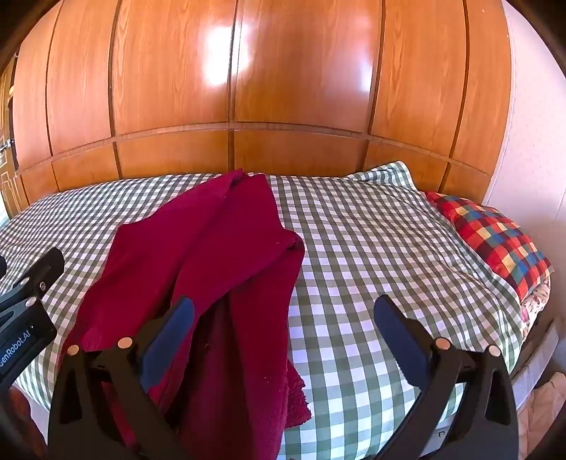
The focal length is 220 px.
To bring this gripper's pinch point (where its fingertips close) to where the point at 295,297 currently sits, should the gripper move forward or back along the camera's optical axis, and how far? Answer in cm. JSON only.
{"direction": "forward", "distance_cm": 15.7}

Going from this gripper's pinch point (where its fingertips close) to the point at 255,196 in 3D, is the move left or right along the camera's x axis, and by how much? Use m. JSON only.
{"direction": "left", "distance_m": 0.055}

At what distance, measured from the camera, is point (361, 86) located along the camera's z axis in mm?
500

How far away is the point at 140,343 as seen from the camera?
6.4 cm

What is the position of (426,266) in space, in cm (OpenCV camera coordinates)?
(26.1, 5.2, 33.8)

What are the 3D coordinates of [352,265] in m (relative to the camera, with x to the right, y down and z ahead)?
(0.109, 0.044, 0.335)

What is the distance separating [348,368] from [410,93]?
0.755m

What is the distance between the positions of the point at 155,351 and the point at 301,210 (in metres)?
0.390

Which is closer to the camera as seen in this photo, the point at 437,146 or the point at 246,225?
the point at 246,225

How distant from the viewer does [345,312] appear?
0.893ft

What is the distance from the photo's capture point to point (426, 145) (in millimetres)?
611

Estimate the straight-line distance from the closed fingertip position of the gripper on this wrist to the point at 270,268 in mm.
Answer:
169

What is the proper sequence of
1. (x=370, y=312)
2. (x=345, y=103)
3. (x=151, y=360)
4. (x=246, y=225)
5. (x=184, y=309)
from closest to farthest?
1. (x=151, y=360)
2. (x=184, y=309)
3. (x=370, y=312)
4. (x=246, y=225)
5. (x=345, y=103)

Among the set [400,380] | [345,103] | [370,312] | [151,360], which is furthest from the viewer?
[345,103]

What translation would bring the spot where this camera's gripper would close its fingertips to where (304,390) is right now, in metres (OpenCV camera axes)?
(0.023, 0.132, 0.071)

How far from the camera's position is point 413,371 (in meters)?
0.064

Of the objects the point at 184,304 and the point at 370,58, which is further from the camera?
the point at 370,58

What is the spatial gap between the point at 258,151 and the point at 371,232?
393 millimetres

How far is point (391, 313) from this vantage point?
9.0 centimetres

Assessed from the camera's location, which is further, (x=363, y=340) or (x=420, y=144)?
(x=420, y=144)

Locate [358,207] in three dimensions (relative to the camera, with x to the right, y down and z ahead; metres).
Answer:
(0.168, -0.068, 0.469)

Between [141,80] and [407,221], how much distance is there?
771mm

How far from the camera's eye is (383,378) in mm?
202

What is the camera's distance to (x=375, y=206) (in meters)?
0.487

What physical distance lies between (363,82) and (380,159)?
0.843 ft

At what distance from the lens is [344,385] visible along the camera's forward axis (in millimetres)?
203

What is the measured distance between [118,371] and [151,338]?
0.022 m
